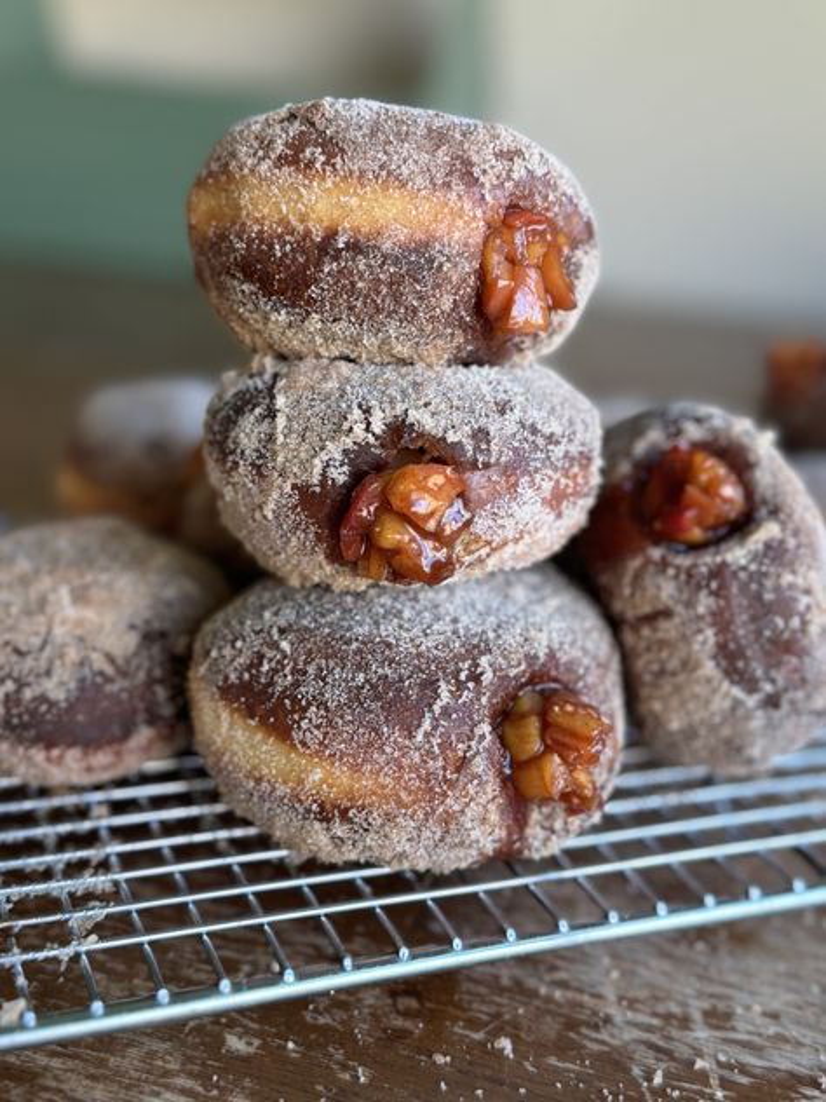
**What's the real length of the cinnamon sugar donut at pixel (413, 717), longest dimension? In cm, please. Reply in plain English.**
I'd put the cinnamon sugar donut at pixel (413, 717) at 8.4 centimetres.

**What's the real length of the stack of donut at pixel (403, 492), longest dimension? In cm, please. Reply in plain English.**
I'd put the stack of donut at pixel (403, 492) at 14.7 centimetres.

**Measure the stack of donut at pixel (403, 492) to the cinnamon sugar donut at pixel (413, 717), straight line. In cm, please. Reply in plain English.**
4.6 centimetres

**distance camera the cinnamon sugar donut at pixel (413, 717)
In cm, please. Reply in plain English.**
Around 32.9 centimetres.

